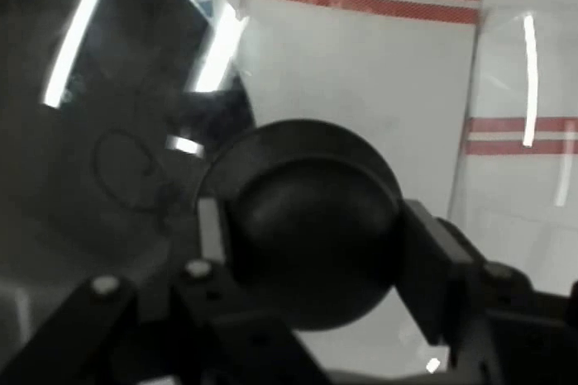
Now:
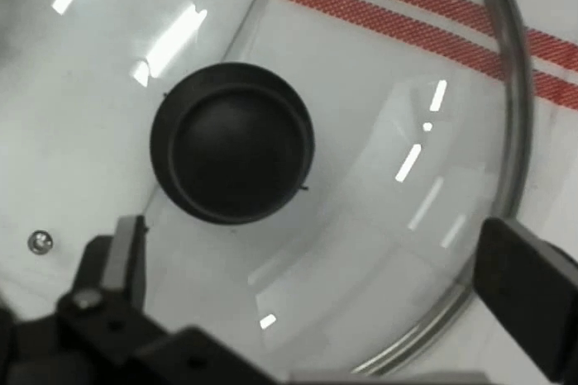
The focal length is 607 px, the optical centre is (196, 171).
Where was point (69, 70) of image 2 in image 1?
hidden
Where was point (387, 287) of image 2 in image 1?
out of view
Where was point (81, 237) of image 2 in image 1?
[395, 351]
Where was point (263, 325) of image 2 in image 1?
hidden
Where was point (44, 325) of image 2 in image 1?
on the gripper
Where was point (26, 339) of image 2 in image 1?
on the gripper
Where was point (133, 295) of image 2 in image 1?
on the gripper
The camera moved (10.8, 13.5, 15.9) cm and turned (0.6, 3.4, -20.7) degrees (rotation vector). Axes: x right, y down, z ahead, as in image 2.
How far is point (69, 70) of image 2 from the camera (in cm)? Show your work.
Same point in image 1: hidden, so can't triangulate
Estimated depth: about 24.9 cm
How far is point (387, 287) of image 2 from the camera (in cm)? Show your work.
Same point in image 1: out of view, so can't triangulate
Estimated depth: about 26.8 cm
